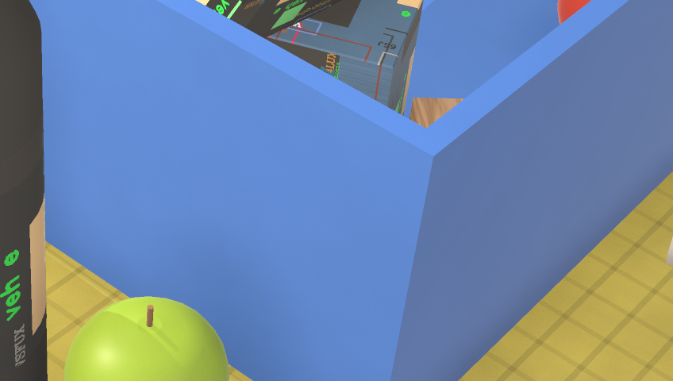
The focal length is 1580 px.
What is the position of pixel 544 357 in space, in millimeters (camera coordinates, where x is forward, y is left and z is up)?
(729, -96, -77)

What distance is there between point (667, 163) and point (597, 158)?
4.64 inches

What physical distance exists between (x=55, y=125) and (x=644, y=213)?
0.308m

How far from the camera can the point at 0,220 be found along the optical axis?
0.579 meters

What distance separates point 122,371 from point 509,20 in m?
0.399

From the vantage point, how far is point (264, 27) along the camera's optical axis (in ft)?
2.393

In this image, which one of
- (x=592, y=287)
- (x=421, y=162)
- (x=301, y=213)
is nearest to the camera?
(x=421, y=162)

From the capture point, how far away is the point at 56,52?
2.205ft

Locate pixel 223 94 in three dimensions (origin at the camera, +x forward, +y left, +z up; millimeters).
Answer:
(616, 44, 38)

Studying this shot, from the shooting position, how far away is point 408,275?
1.966 ft

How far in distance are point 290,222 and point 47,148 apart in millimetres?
143

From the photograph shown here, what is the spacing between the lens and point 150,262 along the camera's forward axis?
70.4 cm

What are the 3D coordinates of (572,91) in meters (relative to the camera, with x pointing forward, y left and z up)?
(0.648, -0.097, 0.041)

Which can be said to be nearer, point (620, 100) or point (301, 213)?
point (301, 213)

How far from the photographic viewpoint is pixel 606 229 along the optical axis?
792 mm

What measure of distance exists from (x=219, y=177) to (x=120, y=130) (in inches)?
2.19

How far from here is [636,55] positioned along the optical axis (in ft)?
2.279

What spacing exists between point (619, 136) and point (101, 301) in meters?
0.251

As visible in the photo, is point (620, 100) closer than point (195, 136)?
No

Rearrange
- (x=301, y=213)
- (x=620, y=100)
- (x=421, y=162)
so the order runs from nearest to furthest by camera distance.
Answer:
1. (x=421, y=162)
2. (x=301, y=213)
3. (x=620, y=100)

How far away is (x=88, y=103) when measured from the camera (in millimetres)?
675

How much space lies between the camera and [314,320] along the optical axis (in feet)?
2.131

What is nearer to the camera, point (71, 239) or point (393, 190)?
point (393, 190)
